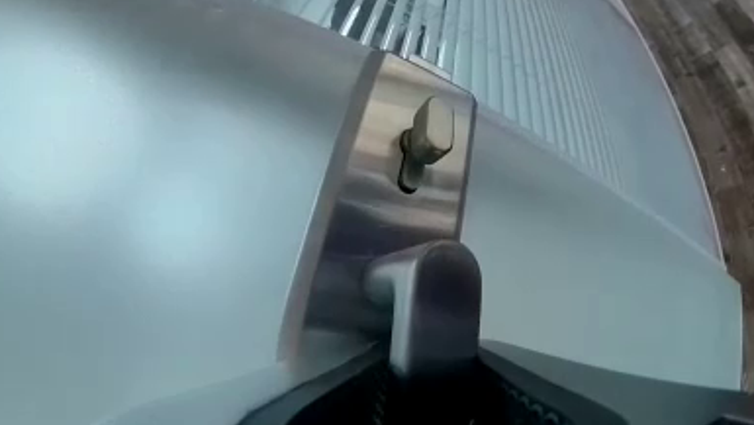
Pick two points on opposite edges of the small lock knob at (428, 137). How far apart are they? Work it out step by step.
Physical size ≈ 4.1 cm
Edges: (400, 183), (449, 105)
Apparent size = √((449 - 400)² + (183 - 105)²) = 92 px
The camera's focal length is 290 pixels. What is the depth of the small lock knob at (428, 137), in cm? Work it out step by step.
Distance = focal length × physical size / apparent size = 290 × 4.1 / 92 = 12.9 cm
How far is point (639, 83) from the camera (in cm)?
69.9
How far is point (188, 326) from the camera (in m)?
0.132
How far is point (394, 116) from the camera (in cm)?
13.2
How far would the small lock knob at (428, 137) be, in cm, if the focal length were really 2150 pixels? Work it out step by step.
Distance = focal length × physical size / apparent size = 2150 × 4.1 / 92 = 95.8 cm
